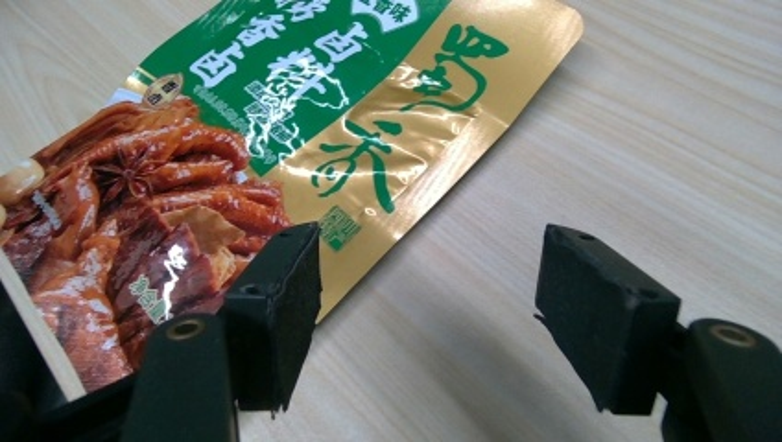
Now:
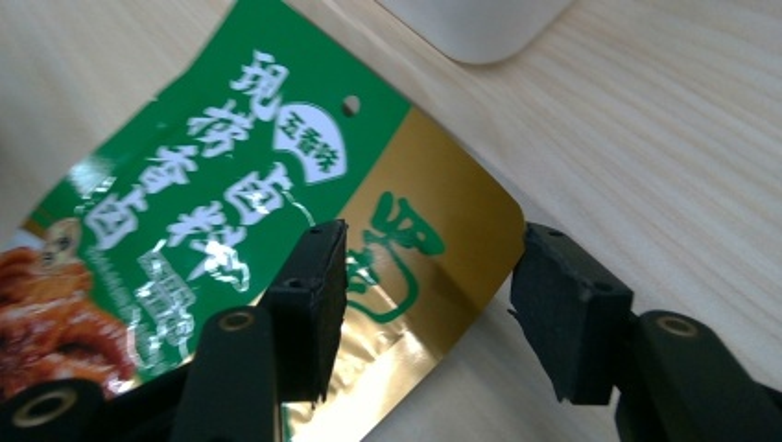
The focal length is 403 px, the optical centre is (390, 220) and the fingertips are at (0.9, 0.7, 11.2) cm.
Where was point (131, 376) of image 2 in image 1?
[245, 166]
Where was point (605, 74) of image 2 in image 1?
out of view
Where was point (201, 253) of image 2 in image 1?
[298, 81]
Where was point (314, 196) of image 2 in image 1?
[388, 42]
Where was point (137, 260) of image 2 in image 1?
[243, 88]
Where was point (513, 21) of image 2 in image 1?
out of view
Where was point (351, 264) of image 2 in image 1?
[427, 78]
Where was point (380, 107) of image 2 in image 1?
out of view
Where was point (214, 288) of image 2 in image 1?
[311, 106]
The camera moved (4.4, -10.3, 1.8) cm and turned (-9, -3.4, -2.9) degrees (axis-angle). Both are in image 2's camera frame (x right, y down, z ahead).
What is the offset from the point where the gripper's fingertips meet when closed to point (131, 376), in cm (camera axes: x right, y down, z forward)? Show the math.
In image 1: (245, 166)
Lens distortion: small
Without the rotation = (245, 166) rotated by (9, 3.4, 2.9) degrees = (271, 94)
Shift in y = 94 - 376 = -282 px
Pixels from centre = 94 - 220 = -126 px
Depth = (focal length * move down - pixels from centre * move ahead) / shift = (403 * (-10.3) - (-126) * 1.8) / (-282) = (-4150.9 - (-226.8)) / (-282) = -3924.1 / (-282) = 13.9 cm
Right of the camera = (x - centre x) * depth / focal length = (131 - 390) * 13.9 / 403 = -8.9 cm
Down from the camera = (y - centre y) * depth / focal length = (376 - 220) * 13.9 / 403 = 5.4 cm
From the fingertips = (right, down, depth) - fingertips = (-8.9, 5.4, 13.9) - (0.9, 0.7, 11.2) = (-9.8, 4.7, 2.7) cm
If I closed now, would that point be between the fingertips? no
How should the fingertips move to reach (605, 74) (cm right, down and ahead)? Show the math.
In image 1: out of view, so can't triangulate
Depth ~ 15.2 cm
Right of the camera = (x - centre x) * depth / focal length = (605 - 390) * 15.2 / 403 = 8.1 cm
Down from the camera = (y - centre y) * depth / focal length = (74 - 220) * 15.2 / 403 = -5.5 cm
From the fingertips = (right, down, depth) - fingertips = (8.1, -5.5, 15.2) - (0.9, 0.7, 11.2) = (7.2, -6.2, 4.0) cm
If I closed now, would that point be between the fingertips? no
